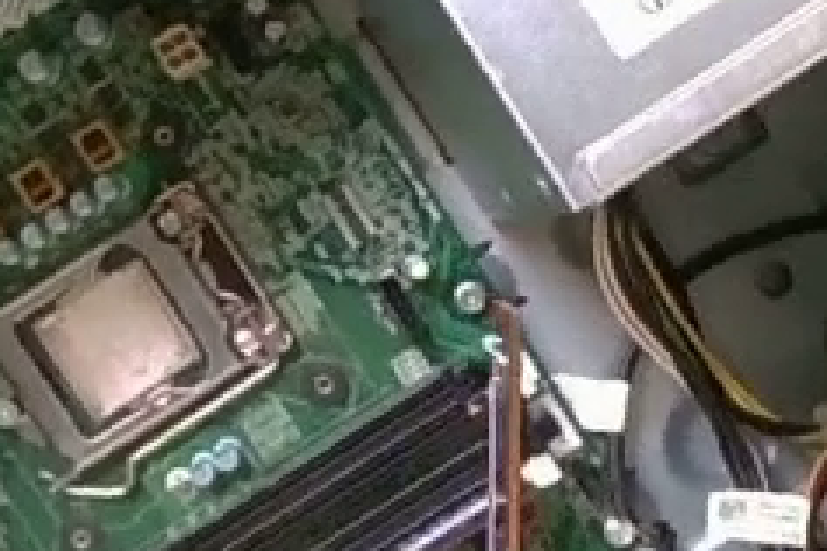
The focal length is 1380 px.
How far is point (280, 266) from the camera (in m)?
0.354
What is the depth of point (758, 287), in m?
0.365
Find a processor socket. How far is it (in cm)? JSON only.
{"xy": [123, 350], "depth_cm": 35.0}
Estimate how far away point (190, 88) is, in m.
0.349
